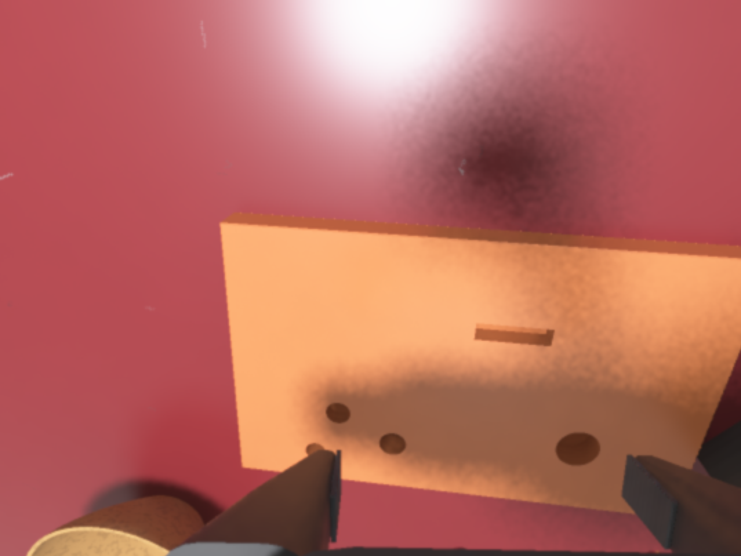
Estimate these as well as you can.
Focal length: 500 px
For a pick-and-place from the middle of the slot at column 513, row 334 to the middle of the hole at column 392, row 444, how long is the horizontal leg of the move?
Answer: about 2.8 in
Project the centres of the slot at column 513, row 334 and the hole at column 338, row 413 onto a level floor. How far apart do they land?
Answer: about 3.1 in
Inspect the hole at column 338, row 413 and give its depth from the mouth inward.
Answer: about 0.3 in
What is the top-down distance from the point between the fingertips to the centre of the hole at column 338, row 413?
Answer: about 2.3 in
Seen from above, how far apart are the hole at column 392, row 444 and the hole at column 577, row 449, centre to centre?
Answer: about 3.0 in
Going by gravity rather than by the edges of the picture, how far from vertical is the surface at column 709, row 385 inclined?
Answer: about 90°
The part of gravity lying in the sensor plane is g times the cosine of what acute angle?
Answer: about 67°
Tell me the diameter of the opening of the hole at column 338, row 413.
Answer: about 0.4 in
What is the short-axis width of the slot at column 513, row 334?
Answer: about 0.3 in
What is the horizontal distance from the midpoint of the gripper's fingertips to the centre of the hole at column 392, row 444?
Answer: about 1.9 in
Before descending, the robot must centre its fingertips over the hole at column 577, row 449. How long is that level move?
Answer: about 2.2 in
